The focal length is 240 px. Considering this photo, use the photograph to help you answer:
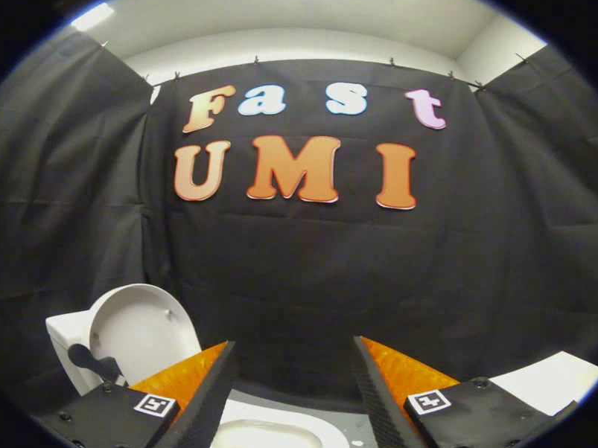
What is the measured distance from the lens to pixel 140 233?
1.17 m

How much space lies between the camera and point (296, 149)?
43.31 inches

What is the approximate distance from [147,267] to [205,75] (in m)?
1.52

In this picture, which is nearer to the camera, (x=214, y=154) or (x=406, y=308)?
(x=406, y=308)

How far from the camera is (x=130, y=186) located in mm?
1135

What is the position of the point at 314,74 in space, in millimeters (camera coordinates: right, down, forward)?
(90, -997, 1156)

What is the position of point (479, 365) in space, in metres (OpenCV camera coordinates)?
(0.918, 0.774, 0.758)

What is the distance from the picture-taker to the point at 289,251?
104.4cm

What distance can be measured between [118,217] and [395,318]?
1470mm

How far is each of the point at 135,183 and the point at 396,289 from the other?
149.8cm

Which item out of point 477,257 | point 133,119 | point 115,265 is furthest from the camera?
point 133,119

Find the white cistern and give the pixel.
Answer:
[62,333]

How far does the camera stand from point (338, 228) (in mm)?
1013

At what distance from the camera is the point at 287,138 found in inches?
44.11

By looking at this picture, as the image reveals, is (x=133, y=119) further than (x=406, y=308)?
Yes

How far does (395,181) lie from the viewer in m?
0.99

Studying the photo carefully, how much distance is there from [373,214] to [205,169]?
87.8cm

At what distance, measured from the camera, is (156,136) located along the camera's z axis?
1.28 metres
